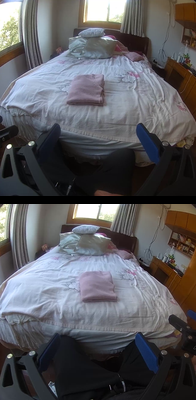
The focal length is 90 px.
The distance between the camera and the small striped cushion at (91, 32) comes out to 1076 mm.
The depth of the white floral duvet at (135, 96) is 591 mm.
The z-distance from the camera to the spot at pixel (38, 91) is 539 mm.
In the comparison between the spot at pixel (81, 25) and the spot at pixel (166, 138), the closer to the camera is the spot at pixel (166, 138).
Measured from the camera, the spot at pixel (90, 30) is 1064 mm away.
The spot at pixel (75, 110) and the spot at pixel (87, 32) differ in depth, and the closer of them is the spot at pixel (75, 110).
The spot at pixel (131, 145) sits 408 mm from the camera.
